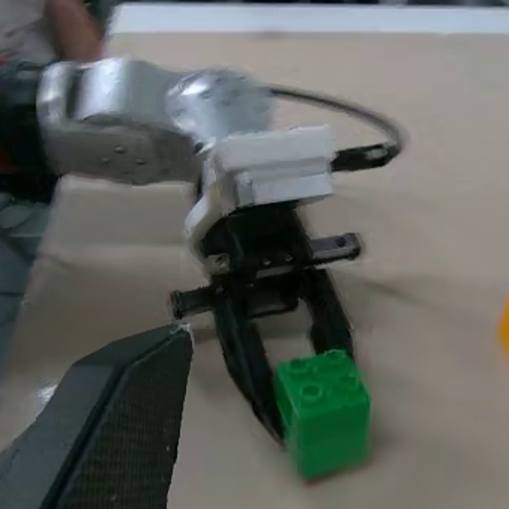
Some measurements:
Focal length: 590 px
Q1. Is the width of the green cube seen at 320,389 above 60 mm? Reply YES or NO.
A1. NO.

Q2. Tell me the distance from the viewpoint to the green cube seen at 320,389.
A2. Somewhere near 24.2 cm.

